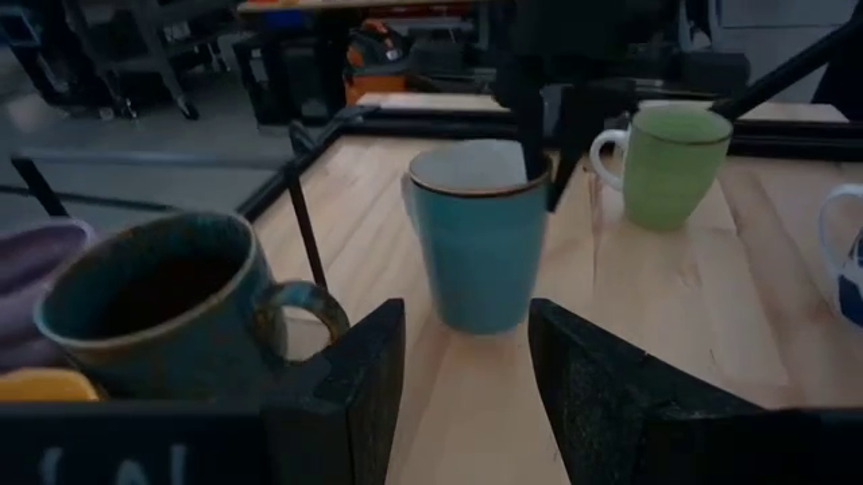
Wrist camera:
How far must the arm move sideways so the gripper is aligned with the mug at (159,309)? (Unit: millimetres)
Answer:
Left: 170 millimeters
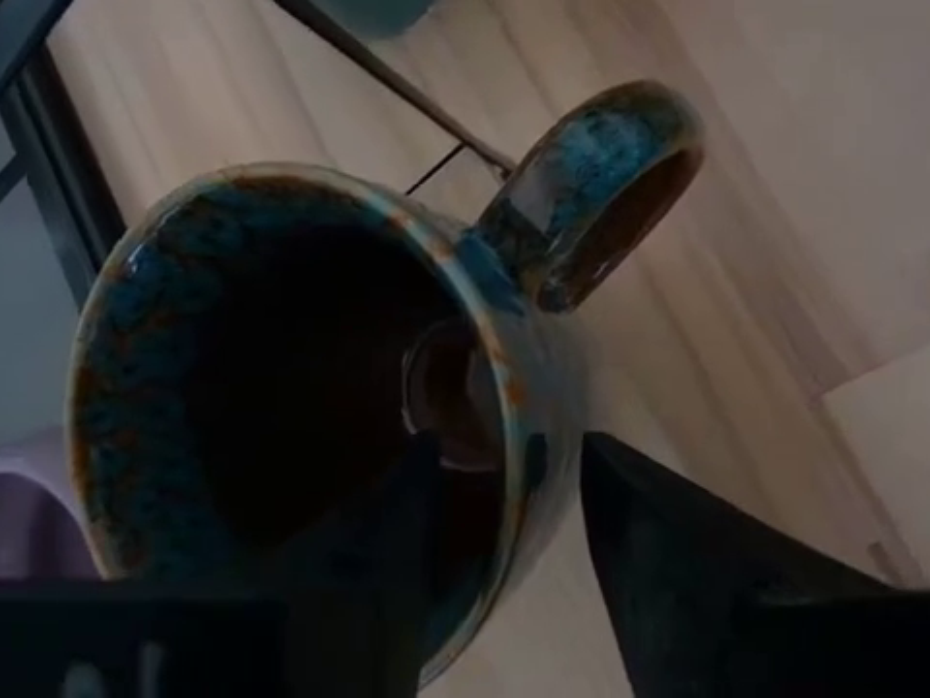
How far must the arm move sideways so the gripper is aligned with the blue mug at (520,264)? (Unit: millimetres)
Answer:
Left: 1 millimeter
